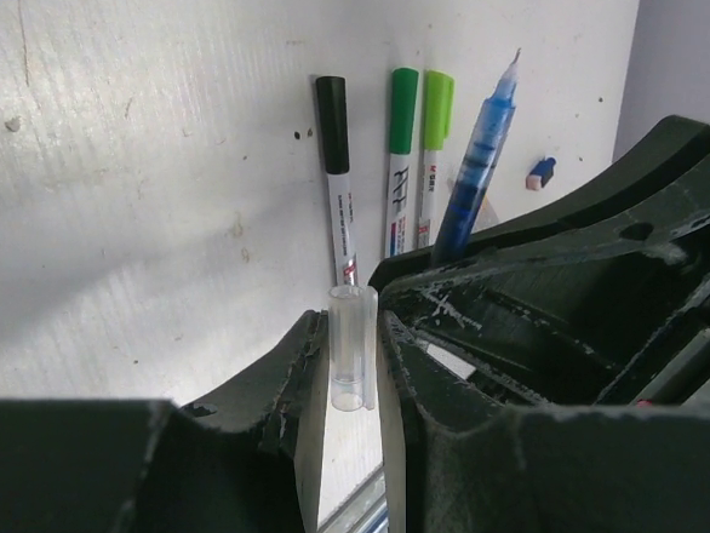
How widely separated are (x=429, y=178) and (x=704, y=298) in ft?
0.517

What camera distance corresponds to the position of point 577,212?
0.515 ft

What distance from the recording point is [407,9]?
0.760ft

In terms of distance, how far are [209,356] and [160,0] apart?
129 mm

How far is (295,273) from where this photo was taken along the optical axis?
22.0 cm

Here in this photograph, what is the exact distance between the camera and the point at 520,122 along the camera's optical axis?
359 mm

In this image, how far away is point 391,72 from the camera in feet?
0.770

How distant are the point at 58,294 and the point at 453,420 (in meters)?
0.132

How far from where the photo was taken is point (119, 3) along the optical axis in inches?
5.38

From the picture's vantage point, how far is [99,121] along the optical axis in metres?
0.141

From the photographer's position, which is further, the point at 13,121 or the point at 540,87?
the point at 540,87

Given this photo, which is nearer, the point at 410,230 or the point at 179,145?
the point at 179,145

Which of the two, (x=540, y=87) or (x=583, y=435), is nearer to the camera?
(x=583, y=435)

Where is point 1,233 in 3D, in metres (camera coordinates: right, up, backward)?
(-0.098, 0.009, -0.130)

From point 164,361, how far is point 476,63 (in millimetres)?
246

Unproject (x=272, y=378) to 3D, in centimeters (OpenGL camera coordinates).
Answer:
(-1.6, -2.1, -9.0)

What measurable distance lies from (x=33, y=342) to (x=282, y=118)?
119mm

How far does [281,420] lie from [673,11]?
2.176ft

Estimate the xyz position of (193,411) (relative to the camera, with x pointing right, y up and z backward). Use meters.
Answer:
(-0.024, -0.022, -0.071)

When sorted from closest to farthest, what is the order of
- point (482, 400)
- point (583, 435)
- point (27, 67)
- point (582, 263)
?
point (583, 435) → point (482, 400) → point (27, 67) → point (582, 263)

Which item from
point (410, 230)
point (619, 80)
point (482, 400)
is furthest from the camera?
point (619, 80)

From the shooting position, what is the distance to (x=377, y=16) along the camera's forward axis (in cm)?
21.7

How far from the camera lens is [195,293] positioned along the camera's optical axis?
0.598ft
